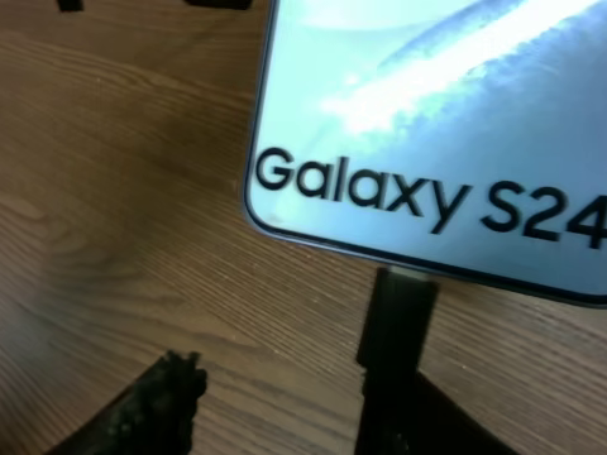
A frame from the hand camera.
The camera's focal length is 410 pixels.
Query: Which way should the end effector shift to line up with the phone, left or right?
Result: right
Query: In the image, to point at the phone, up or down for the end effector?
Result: up
